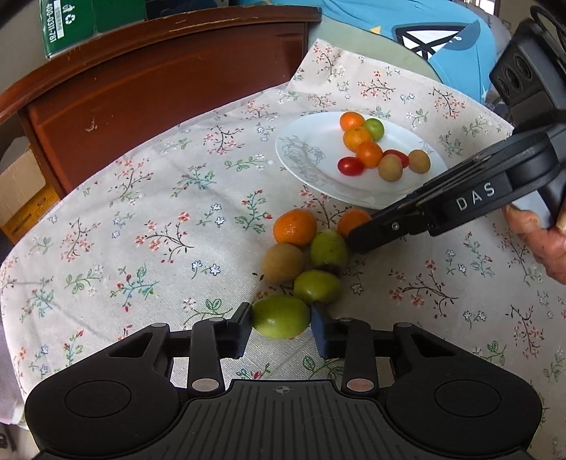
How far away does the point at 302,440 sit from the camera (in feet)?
0.138

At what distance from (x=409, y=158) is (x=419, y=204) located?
0.178 m

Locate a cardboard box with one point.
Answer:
(21, 191)

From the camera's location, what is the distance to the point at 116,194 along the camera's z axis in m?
0.243

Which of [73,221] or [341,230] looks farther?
[73,221]

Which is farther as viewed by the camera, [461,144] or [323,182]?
[461,144]

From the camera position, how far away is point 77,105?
18.6cm

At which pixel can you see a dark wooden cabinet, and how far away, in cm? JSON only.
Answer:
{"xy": [159, 88], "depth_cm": 25.3}

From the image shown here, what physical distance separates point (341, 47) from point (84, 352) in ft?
1.744

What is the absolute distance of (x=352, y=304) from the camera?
175 millimetres

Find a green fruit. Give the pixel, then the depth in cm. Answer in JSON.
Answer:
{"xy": [281, 317], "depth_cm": 14.1}

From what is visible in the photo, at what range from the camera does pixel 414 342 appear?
7.9 centimetres

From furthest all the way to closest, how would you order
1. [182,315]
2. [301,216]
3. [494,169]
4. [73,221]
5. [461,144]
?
[461,144] > [73,221] > [301,216] > [182,315] > [494,169]

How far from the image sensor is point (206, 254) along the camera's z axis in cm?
20.0

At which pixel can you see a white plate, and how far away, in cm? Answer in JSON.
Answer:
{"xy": [307, 166], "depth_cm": 25.5}

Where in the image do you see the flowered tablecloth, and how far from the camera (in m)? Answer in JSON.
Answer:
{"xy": [159, 219], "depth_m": 0.222}

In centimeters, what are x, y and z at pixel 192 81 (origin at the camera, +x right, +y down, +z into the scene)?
(-11.9, -21.3, 28.2)

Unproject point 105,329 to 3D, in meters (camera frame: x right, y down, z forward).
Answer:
(-0.132, 0.063, 0.156)

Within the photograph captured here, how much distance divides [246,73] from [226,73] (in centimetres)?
3.7

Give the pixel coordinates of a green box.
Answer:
(67, 21)

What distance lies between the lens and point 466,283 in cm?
18.2

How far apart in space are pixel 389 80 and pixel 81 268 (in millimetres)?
466

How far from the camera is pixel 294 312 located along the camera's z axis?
0.470ft
